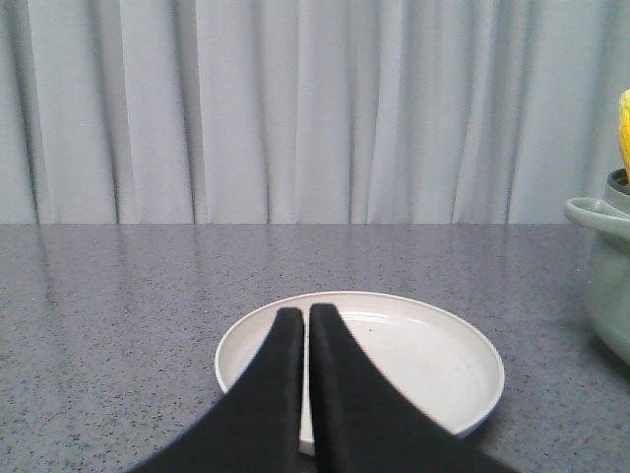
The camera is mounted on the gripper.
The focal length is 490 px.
Input: For this image, determine the depth of the white plate located at (412,365). Give it in centimeters.
Output: Around 36.1 cm.
Input: Left or right: where is the white plate located at (412,365) relative to the jaws?
Output: Right.
